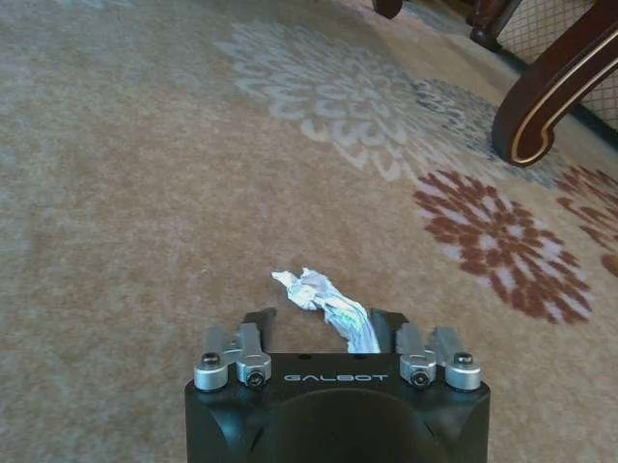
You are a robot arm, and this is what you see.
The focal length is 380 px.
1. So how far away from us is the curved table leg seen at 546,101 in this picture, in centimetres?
About 51.2 centimetres
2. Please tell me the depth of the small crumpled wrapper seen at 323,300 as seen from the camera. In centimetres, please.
About 23.2 centimetres
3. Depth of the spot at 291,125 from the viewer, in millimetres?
About 387 millimetres
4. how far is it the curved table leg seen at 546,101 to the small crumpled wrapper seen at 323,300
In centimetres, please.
About 47.8 centimetres
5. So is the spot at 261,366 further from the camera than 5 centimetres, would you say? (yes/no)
Yes
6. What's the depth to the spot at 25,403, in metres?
About 0.148 metres
